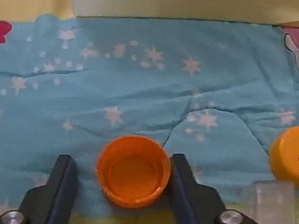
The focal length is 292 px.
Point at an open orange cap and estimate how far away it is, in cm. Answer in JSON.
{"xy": [133, 171], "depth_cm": 11.9}
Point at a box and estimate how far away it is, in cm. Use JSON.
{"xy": [221, 3], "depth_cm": 17.3}
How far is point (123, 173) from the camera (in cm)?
11.9
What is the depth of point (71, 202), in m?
0.103
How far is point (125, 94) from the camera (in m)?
0.150
